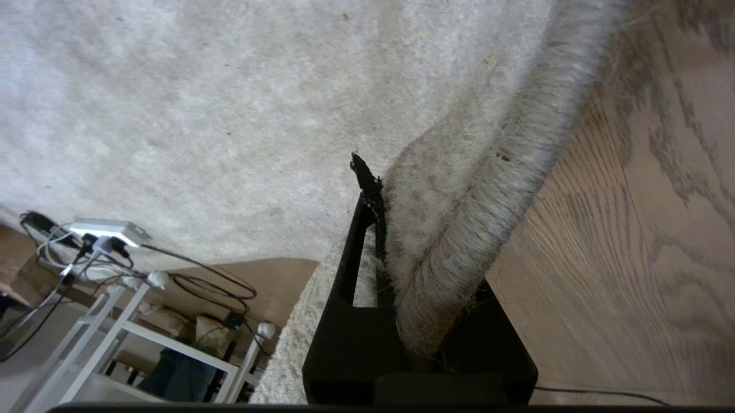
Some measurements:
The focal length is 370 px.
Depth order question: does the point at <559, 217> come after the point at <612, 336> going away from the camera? No.
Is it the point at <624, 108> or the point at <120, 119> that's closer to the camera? The point at <624, 108>.
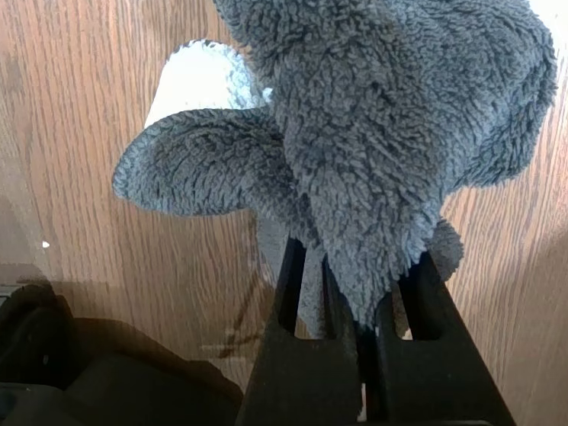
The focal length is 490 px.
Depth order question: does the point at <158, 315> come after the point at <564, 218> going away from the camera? Yes.
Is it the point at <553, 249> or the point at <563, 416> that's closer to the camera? The point at <553, 249>.
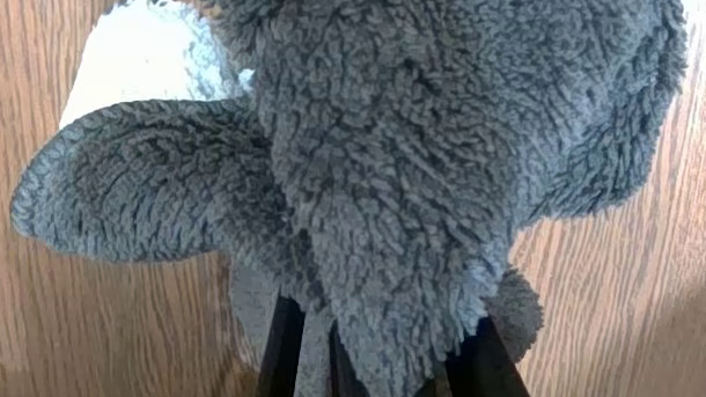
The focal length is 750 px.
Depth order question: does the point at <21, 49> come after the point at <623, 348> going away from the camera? No.
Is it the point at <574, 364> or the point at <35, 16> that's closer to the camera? The point at <35, 16>.
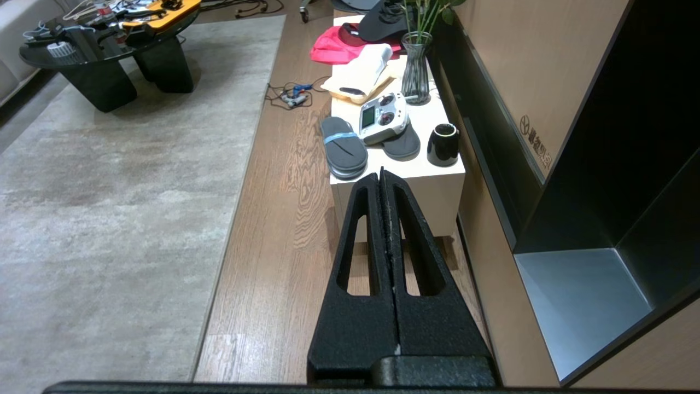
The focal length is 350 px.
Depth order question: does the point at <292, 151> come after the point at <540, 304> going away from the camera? Yes.
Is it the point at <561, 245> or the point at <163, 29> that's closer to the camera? The point at <561, 245>.
